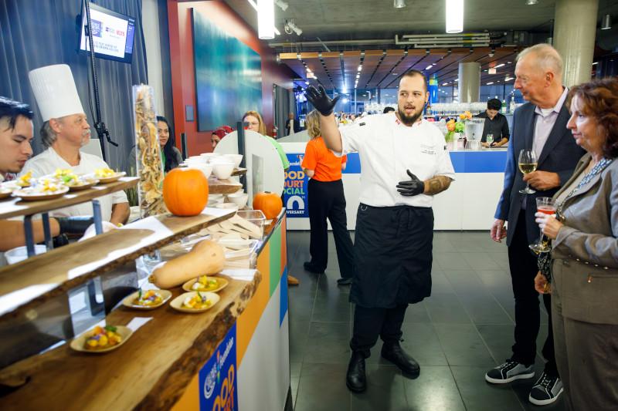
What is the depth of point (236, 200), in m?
2.240
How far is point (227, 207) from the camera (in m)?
1.900
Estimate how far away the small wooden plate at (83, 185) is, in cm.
107.4
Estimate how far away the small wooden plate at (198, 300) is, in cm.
123.0
